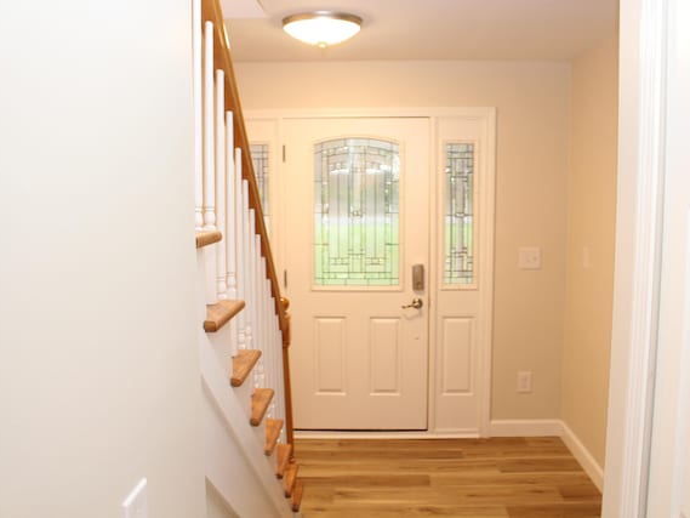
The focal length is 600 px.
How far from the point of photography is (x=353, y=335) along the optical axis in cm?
399

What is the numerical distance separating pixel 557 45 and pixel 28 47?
3278 mm

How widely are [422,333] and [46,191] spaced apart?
347 centimetres

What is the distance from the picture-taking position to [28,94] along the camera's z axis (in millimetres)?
601

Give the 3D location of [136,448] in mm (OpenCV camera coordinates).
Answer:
(-297, 270, 865)

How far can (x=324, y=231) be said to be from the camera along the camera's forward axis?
3.93 m

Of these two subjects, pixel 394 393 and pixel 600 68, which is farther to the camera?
pixel 394 393

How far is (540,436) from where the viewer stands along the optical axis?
3.96 m

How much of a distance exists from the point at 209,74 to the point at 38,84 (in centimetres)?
82

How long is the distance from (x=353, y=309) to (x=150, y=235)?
10.2 ft

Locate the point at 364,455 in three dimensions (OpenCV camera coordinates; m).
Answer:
(0.12, 1.23, 3.77)

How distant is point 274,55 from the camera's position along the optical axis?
363cm

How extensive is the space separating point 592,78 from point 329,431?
2745mm

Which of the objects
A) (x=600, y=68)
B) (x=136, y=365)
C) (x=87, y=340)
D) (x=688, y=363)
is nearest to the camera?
(x=87, y=340)

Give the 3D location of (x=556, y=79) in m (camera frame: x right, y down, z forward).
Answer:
(1.33, -1.13, 3.75)

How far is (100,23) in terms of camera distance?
0.75 metres

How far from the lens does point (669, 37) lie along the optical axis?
108 centimetres

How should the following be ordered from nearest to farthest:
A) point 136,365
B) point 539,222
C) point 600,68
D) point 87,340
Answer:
1. point 87,340
2. point 136,365
3. point 600,68
4. point 539,222

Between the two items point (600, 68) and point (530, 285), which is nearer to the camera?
point (600, 68)

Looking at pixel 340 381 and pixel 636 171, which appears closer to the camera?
pixel 636 171

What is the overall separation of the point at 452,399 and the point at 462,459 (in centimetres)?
42

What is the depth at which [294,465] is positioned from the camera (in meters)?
2.71

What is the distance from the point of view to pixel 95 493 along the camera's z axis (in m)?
0.75
